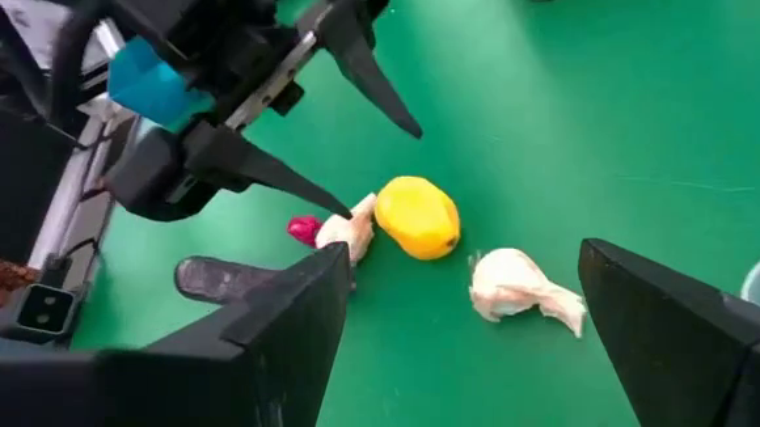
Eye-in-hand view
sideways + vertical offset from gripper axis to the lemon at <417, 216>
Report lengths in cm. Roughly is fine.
left: 1; down: 6
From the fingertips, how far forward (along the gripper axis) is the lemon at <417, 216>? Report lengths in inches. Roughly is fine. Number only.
6
